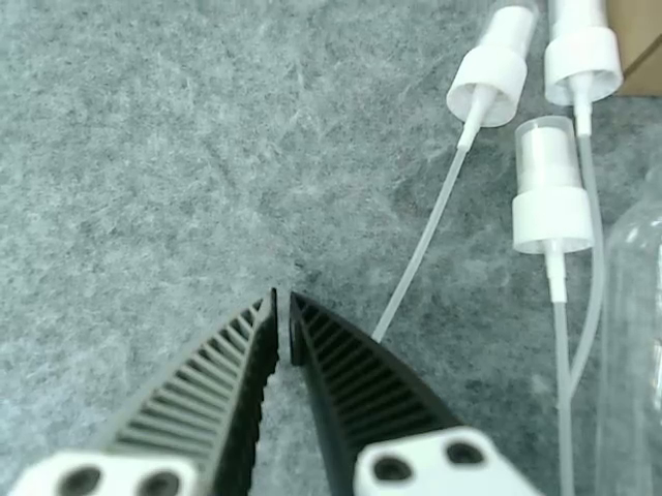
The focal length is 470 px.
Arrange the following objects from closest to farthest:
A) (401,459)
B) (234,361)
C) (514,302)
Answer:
(401,459) < (234,361) < (514,302)

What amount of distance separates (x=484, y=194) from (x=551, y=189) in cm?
2.5

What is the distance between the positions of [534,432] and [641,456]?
0.030 meters

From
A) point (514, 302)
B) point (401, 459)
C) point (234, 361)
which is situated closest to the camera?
point (401, 459)

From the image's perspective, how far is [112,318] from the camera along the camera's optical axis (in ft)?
0.495

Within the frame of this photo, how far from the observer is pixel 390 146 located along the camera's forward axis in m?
0.156

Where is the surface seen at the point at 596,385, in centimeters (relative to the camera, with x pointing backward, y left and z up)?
(-13.7, -7.8, -3.9)

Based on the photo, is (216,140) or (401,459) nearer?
(401,459)

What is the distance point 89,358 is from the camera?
14.9 cm

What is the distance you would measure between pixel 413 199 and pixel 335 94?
46 mm

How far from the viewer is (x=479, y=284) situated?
0.146 meters

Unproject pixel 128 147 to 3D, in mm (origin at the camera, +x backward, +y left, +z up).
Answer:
(-162, 69, 36)

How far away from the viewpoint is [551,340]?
0.141 metres

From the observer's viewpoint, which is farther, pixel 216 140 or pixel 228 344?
pixel 216 140

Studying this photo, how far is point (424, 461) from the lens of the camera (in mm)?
73

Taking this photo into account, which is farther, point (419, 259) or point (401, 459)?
point (419, 259)

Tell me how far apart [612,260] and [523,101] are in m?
0.059

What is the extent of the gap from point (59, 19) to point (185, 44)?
0.052 meters

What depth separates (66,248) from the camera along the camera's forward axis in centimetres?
15.7

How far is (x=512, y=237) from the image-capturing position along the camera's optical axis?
147 mm

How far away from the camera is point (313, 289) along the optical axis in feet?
0.488

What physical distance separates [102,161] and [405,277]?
11.0 centimetres

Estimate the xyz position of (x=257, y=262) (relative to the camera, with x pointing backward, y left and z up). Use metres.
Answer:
(-0.151, 0.024, -0.004)
